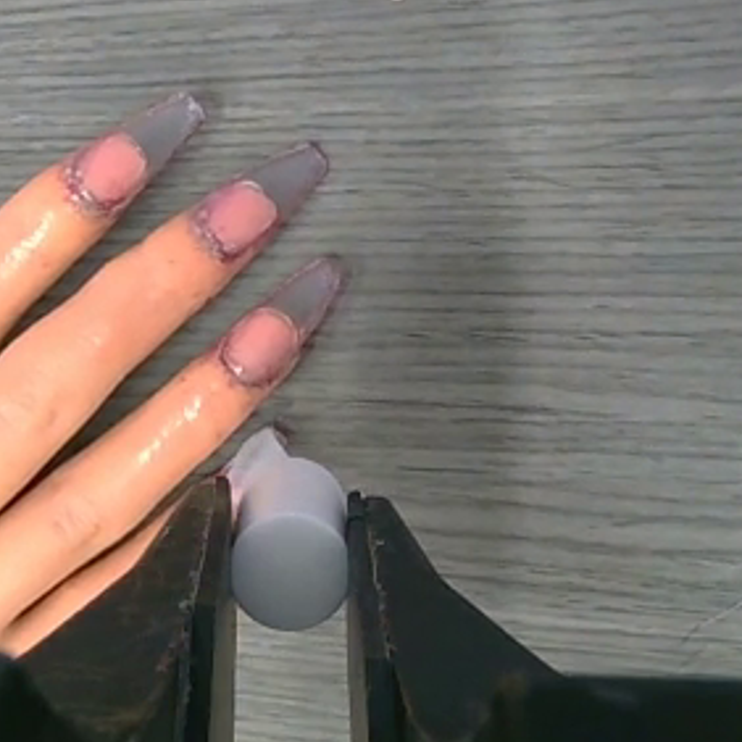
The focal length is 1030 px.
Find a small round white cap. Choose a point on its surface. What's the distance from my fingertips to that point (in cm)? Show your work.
Where the fingertips would meet: pixel (300, 523), depth: about 14.9 cm
Small round white cap: pixel (288, 561), depth: about 12.7 cm
Forward = object depth - fingertip depth = 12.7 - 14.9 = -2.2 cm
Right of the fingertips: about -0.1 cm
Down from the fingertips: about 0.2 cm
Straight-line distance = sqrt(forward^2 + right^2 + down^2) = sqrt((-2.2)^2 + (-0.1)^2 + 0.2^2) = 2.2 cm
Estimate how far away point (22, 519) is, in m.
0.171
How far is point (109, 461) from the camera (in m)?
0.167
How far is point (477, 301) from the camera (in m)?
0.164
